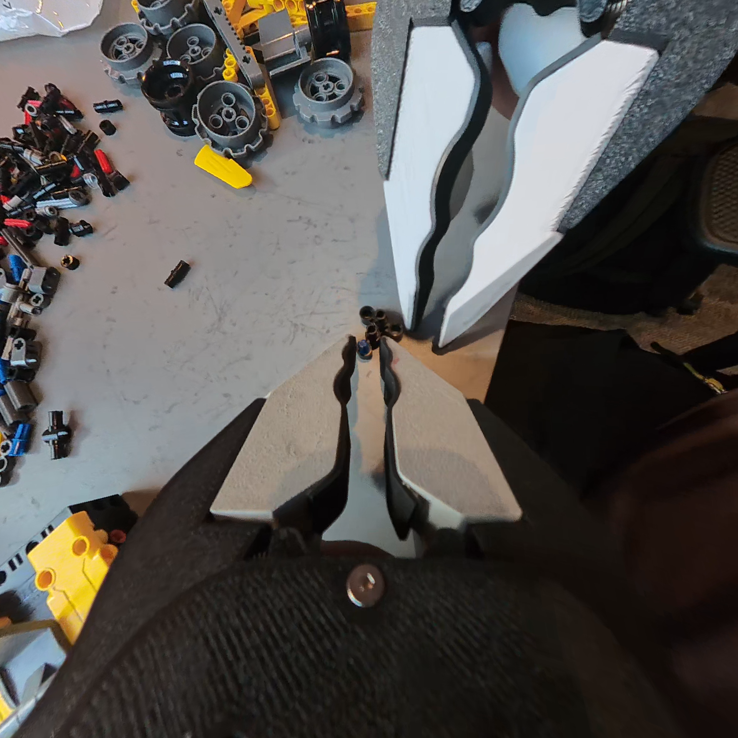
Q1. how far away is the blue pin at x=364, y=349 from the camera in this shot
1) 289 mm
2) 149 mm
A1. 2

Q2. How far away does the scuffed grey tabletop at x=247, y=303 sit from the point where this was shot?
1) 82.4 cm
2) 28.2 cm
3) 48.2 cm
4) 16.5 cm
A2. 4

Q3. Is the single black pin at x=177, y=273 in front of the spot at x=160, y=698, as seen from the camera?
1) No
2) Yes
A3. 1

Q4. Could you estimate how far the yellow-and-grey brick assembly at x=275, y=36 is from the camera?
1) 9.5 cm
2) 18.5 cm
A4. 2

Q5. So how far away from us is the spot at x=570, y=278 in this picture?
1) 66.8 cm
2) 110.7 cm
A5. 1

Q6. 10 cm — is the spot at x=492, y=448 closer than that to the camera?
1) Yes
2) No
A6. 1

